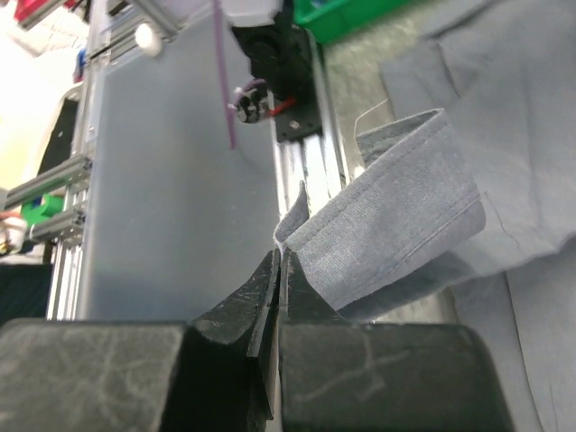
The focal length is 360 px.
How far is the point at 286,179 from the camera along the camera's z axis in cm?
48.9

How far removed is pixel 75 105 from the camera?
3.290 feet

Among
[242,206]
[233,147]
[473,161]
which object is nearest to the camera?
[473,161]

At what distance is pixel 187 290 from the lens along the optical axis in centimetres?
51.1

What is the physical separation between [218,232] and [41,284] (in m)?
0.439

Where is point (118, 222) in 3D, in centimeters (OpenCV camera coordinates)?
(-29.8, 1.1, 62.9)

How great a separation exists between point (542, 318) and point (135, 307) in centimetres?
52.2

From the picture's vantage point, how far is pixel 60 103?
1.049 metres

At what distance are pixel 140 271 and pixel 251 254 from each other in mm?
209

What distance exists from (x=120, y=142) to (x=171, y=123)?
13.3 cm

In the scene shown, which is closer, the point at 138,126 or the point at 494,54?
the point at 494,54

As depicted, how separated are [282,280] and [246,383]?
5.2 centimetres

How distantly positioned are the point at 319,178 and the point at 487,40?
26.0cm

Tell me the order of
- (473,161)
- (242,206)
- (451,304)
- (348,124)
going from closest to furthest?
(451,304), (473,161), (348,124), (242,206)

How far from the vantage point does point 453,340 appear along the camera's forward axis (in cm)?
3.2

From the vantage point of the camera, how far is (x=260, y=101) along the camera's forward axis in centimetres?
55.4

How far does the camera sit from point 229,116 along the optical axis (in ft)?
1.899

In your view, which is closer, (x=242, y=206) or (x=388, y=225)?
(x=388, y=225)

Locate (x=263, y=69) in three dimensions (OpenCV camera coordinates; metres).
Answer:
(-0.032, -0.191, 0.462)

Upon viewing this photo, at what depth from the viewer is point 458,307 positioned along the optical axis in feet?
1.136

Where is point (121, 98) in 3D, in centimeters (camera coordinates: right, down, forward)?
(-35.2, -24.8, 75.1)

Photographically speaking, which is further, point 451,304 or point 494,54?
point 494,54

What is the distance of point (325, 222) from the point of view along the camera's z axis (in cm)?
15.4
